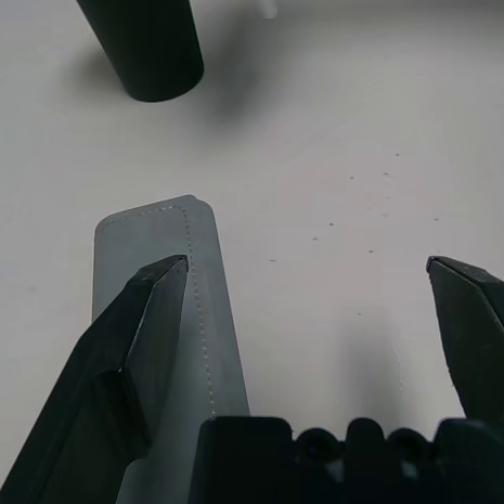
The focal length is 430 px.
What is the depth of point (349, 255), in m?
0.202
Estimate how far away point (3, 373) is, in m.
0.189
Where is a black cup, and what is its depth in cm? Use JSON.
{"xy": [142, 38], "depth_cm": 25.8}
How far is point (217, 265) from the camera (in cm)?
19.4
